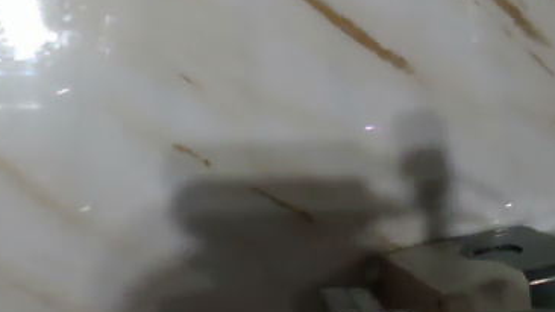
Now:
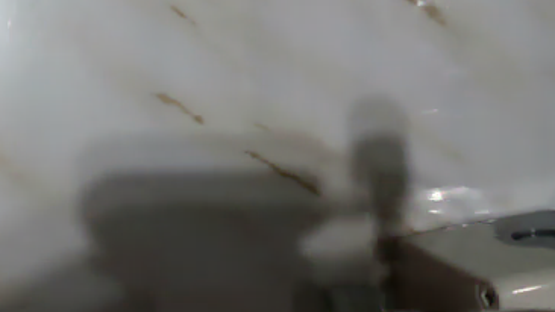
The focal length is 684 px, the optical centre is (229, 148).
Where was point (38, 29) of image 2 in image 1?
[77, 100]
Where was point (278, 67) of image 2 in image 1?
[271, 117]
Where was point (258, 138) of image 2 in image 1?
[257, 176]
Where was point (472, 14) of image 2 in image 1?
[438, 63]
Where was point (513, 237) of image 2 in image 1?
[474, 252]
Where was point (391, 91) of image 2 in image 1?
[370, 132]
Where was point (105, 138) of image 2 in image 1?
[132, 182]
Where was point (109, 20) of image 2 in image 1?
[132, 89]
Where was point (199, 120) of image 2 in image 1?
[207, 163]
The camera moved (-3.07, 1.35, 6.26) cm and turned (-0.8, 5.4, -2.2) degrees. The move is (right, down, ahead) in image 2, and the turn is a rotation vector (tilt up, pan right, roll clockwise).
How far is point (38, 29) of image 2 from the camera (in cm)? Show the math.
In image 1: (77, 100)
Lens distortion: small
Without the rotation = (77, 100) rotated by (0.8, -5.4, 2.2) degrees = (10, 82)
Parallax in y = 82 - 29 = 53 px
Pixels from centre = 82 - 148 = -66 px
Depth = (focal length × move down - pixels from centre × move ahead) / parallax = (684 × 1.35 - (-66) × 6.26) / 53 = (923.4 - (-413.16)) / 53 = 1336.56 / 53 = 25.2 cm
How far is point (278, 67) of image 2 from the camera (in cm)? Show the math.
In image 1: (271, 117)
Lens distortion: small
Without the rotation = (271, 117) rotated by (0.8, -5.4, 2.2) degrees = (208, 108)
Parallax in x = 208 - 278 = -70 px
Pixels from centre = 208 - 229 = -21 px
Depth = (focal length × move right - pixels from centre × move ahead) / parallax = (684 × (-3.07) - (-21) × 6.26) / (-70) = (-2099.88 - (-131.46)) / (-70) = -1968.42 / (-70) = 28.1 cm
